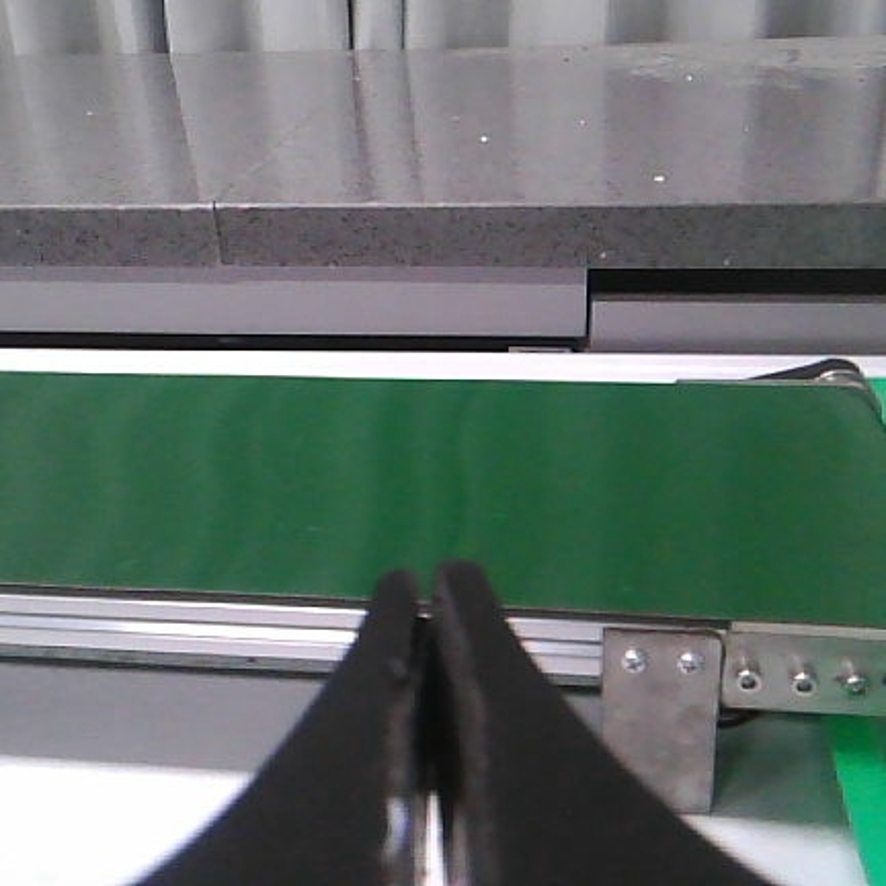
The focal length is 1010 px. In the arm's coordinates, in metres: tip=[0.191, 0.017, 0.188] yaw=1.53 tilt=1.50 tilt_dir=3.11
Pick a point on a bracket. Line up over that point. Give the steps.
Bracket: at (661, 675)
Spot straight below the gripper: below the image
Offset right in the image ≈ 0.058 m
Offset up in the image ≈ 0.137 m
Image right, in the arm's axes = (cos(yaw), sin(yaw)) = (cos(1.53), sin(1.53)) = (0.041, 0.999)
Image up, in the arm's axes = (-sin(yaw), cos(yaw)) = (-0.999, 0.041)
Move = offset right * image right + offset up * image up = 0.058 * (0.041, 0.999) + 0.137 * (-0.999, 0.041) = (-0.134, 0.064) m
Target = tip + move = (0.191, 0.017) + (-0.134, 0.064) = (0.057, 0.081) m
Length of the move = sqrt((-0.134)^2 + 0.064^2) = 0.148 m
Lined up to begin with (within 0.02 m)? 0.148 >= 0.02, so no
